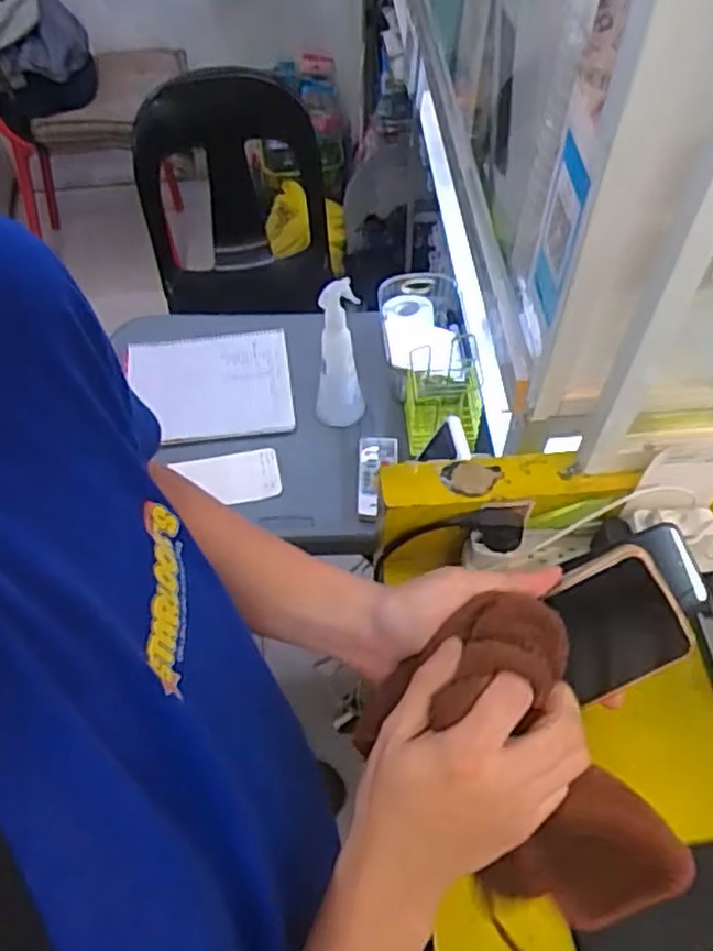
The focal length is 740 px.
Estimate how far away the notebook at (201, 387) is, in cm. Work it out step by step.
Endpoints: (131, 389), (290, 372)
Physical size ≈ 24.4 cm
Size in the image = sqrt((290 - 131)^2 + (389 - 372)^2) = 160 px
Depth = focal length * physical size / size in the image = 740 * 24.4 / 160 = 112.8 cm
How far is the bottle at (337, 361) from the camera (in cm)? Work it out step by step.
Endpoints: (340, 278), (339, 428)
Physical size ≈ 20.5 cm
Size in the image = sqrt((340 - 339)^2 + (428 - 278)^2) = 150 px
Depth = focal length * physical size / size in the image = 740 * 20.5 / 150 = 101.1 cm
